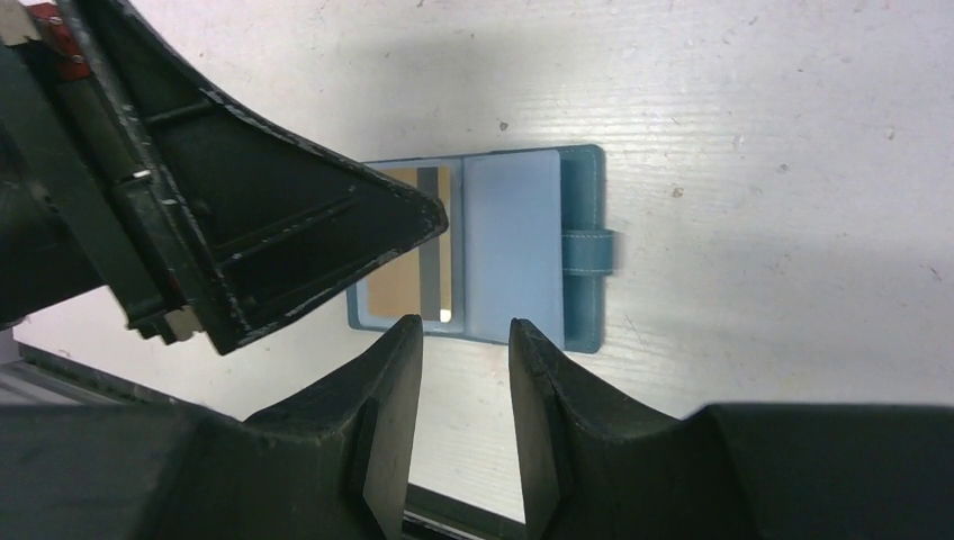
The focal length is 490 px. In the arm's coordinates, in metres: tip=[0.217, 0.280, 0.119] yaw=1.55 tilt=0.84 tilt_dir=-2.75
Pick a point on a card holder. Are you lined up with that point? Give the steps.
Card holder: pixel (518, 263)
Spot straight below the gripper: (546, 285)
Error right in the picture ≈ -0.016 m
Error up in the picture ≈ 0.010 m
Picture right, in the arm's axes = (cos(yaw), sin(yaw)) = (cos(1.55), sin(1.55)) = (0.021, 1.000)
Picture up, in the arm's axes = (-sin(yaw), cos(yaw)) = (-1.000, 0.021)
Move = error right * picture right + error up * picture up = -0.016 * (0.021, 1.000) + 0.010 * (-1.000, 0.021) = (-0.010, -0.016) m
Target = tip + move = (0.217, 0.280) + (-0.010, -0.016) = (0.207, 0.264) m
Length of the move = sqrt((-0.010)^2 + (-0.016)^2) = 0.019 m
Lined up (within 0.02 m)? 0.019 < 0.02, so yes
